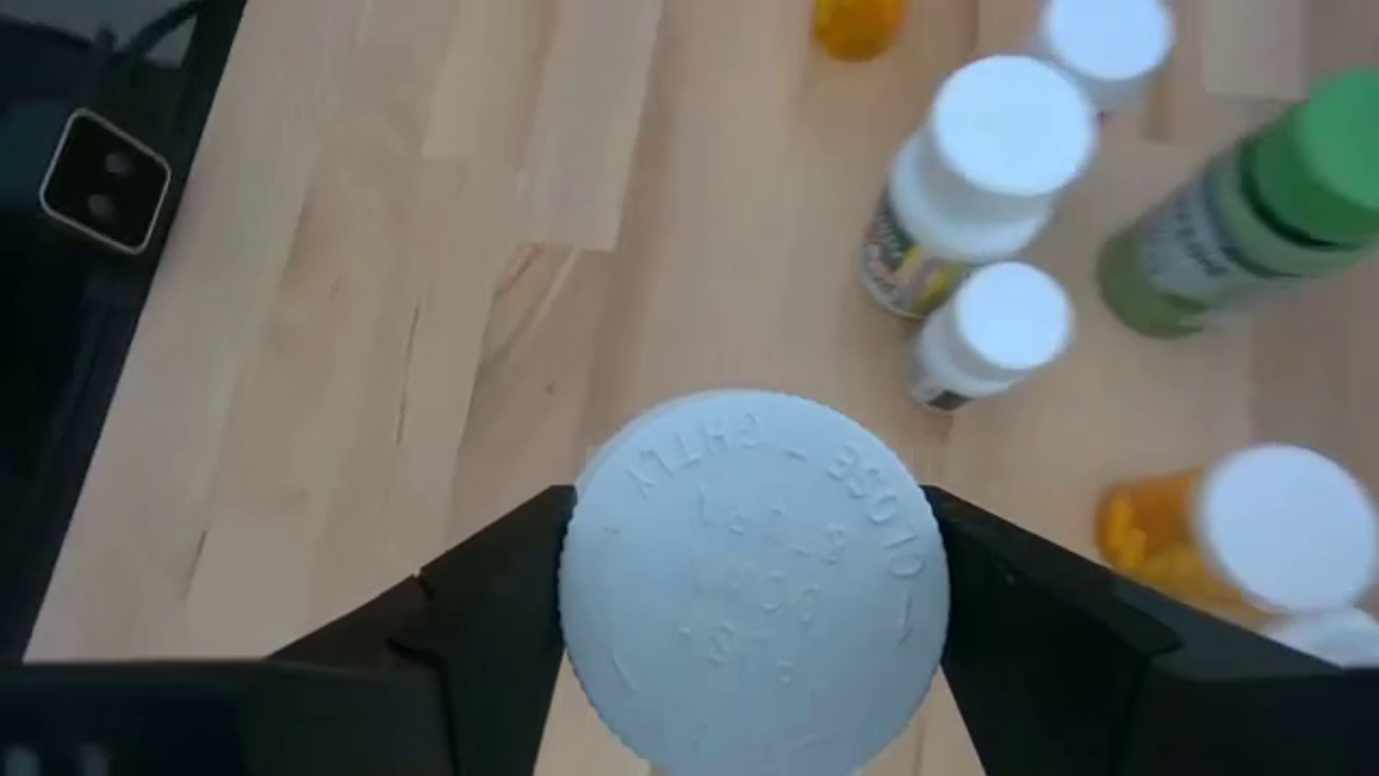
how wide the white bottle at (x=998, y=333) is? Reply in plain English.
=> 3.3 cm
Estimate the true distance between the white bottle at (x=998, y=333) and the white cap at (x=1285, y=531). Reply in plain English.
=> That's roughly 9.0 cm.
Please tell me the depth of the white cap at (x=1285, y=531) as seen from the camera. Reply in plain English.
=> It's about 18.6 cm away.
Can you tell how far the white bottle at (x=998, y=333) is from the camera? Reply in plain English.
=> Around 20.1 cm.
